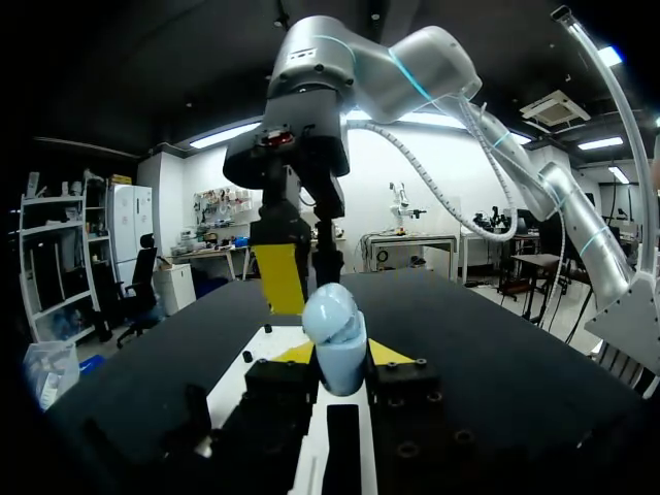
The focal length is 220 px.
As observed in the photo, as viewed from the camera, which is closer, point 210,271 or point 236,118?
point 236,118

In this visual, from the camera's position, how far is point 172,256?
256.2cm

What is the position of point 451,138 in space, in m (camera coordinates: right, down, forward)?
(1.743, -1.988, 2.863)

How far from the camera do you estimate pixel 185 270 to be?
7.350 ft

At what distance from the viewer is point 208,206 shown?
3.004 meters

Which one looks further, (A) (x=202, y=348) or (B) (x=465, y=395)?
(A) (x=202, y=348)

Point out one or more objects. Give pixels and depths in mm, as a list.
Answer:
- case (335, 330): 88 mm

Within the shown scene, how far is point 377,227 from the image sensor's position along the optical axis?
303.6cm

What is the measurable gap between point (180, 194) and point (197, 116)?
1424mm

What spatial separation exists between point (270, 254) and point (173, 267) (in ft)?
9.296

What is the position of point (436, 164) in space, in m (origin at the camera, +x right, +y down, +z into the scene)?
(1.417, -1.472, 2.923)

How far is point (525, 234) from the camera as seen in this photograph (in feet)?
6.571

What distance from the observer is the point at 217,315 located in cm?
39.2

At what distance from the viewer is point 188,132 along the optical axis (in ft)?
7.797

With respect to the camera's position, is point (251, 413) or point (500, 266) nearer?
point (251, 413)

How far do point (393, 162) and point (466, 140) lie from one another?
146.3 cm

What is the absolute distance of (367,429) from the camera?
0.130 meters

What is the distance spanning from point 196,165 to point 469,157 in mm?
4710
